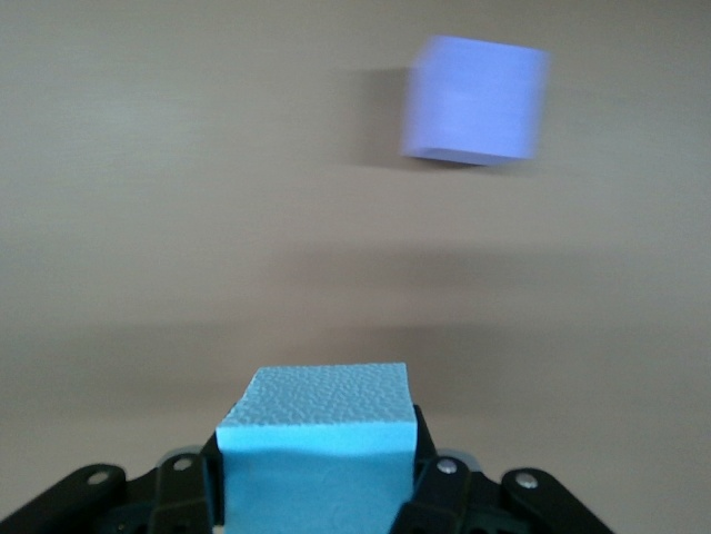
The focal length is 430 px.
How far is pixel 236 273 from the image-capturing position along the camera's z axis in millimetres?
305

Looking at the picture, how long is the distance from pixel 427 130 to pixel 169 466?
21.1 centimetres

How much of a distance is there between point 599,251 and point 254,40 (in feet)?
0.96

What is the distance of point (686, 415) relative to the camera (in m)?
0.36

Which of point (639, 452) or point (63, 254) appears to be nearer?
point (63, 254)

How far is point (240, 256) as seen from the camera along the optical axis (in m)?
0.30

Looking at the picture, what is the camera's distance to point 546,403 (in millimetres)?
345

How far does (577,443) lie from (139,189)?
390 mm

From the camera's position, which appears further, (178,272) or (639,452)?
(639,452)

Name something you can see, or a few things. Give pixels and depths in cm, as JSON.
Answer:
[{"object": "light sky-blue block", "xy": [317, 445], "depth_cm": 12.7}]

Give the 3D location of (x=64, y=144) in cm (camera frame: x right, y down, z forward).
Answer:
(-19.4, -8.2, 28.1)

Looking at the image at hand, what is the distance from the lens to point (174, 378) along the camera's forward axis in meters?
0.31

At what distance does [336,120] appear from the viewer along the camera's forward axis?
29.5cm

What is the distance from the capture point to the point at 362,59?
0.950 feet

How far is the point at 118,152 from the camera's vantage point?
28.5 centimetres

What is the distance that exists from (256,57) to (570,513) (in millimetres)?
295

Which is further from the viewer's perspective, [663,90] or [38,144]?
[663,90]

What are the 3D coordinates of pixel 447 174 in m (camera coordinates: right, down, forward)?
(0.063, -0.068, 0.307)
